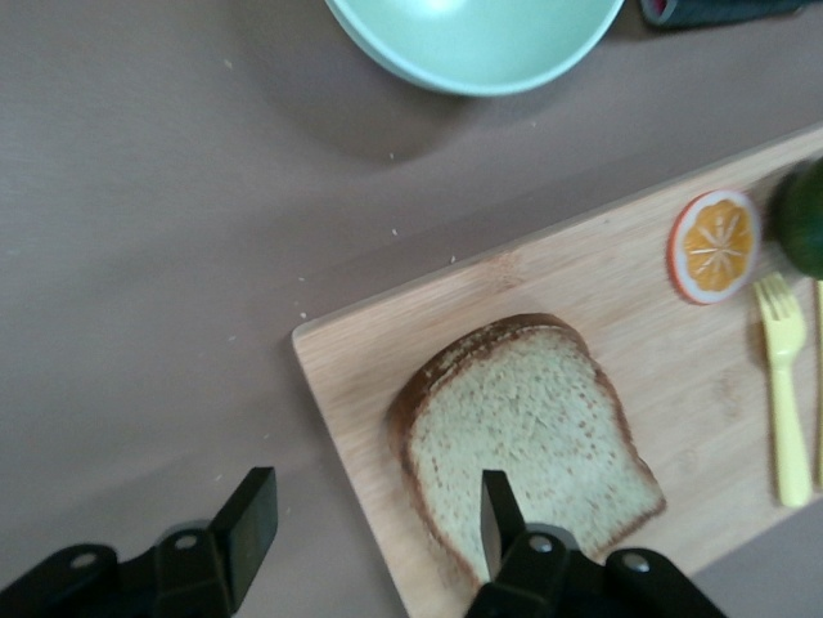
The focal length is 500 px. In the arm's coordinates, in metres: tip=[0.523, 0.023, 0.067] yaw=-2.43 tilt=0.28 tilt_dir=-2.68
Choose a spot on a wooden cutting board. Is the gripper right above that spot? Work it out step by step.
Wooden cutting board: at (373, 374)
Going straight down, the gripper lands at: (351, 420)
Gap right in the picture ≈ 0.010 m
Gap up in the picture ≈ 0.021 m
Picture right, in the arm's axes = (cos(yaw), sin(yaw)) = (cos(-2.43), sin(-2.43)) = (-0.757, -0.653)
Picture up, in the arm's axes = (-sin(yaw), cos(yaw)) = (0.653, -0.757)
Move = gap right * picture right + gap up * picture up = 0.010 * (-0.757, -0.653) + 0.021 * (0.653, -0.757) = (0.006, -0.022) m
Goal = tip + move = (0.523, 0.023) + (0.006, -0.022) = (0.529, 0.001) m
Distance to move = sqrt(0.006^2 + (-0.022)^2) = 0.023 m
Lined up (within 0.02 m)? 0.023 >= 0.02, so no
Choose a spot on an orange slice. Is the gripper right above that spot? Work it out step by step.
Orange slice: at (716, 246)
Going straight down, the gripper lands at: (351, 420)
Gap right in the picture ≈ 0.190 m
Gap up in the picture ≈ 0.073 m
Picture right, in the arm's axes = (cos(yaw), sin(yaw)) = (cos(-2.43), sin(-2.43)) = (-0.757, -0.653)
Picture up, in the arm's axes = (-sin(yaw), cos(yaw)) = (0.653, -0.757)
Move = gap right * picture right + gap up * picture up = 0.190 * (-0.757, -0.653) + 0.073 * (0.653, -0.757) = (-0.096, -0.179) m
Goal = tip + move = (0.523, 0.023) + (-0.096, -0.179) = (0.427, -0.156) m
Distance to move = sqrt((-0.096)^2 + (-0.179)^2) = 0.203 m
Lined up (within 0.02 m)? 0.203 >= 0.02, so no
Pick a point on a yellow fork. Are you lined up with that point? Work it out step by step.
Yellow fork: at (785, 385)
Going straight down, the gripper lands at: (351, 420)
Gap right in the picture ≈ 0.253 m
Gap up in the picture ≈ -0.010 m, ignoring height (the point only appears above the landing spot because of the viewpoint)
Picture right, in the arm's axes = (cos(yaw), sin(yaw)) = (cos(-2.43), sin(-2.43)) = (-0.757, -0.653)
Picture up, in the arm's axes = (-sin(yaw), cos(yaw)) = (0.653, -0.757)
Move = gap right * picture right + gap up * picture up = 0.253 * (-0.757, -0.653) + (-0.010) * (0.653, -0.757) = (-0.198, -0.158) m
Goal = tip + move = (0.523, 0.023) + (-0.198, -0.158) = (0.325, -0.135) m
Distance to move = sqrt((-0.198)^2 + (-0.158)^2) = 0.253 m
Lined up (within 0.02 m)? 0.253 >= 0.02, so no
